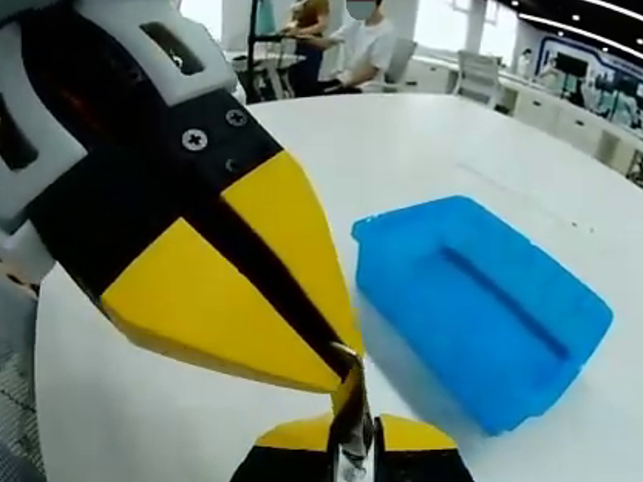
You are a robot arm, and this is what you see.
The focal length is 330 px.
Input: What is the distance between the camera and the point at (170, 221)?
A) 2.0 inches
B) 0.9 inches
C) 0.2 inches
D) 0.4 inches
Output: A
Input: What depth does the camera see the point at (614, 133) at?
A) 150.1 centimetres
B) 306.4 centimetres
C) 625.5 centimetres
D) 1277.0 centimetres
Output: A
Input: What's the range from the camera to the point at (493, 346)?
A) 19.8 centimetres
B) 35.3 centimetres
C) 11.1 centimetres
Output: A
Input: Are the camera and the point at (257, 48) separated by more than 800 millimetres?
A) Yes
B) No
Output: A
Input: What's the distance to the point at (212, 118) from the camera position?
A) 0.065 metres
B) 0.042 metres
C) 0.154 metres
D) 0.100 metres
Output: A
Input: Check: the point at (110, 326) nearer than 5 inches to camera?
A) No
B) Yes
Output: A
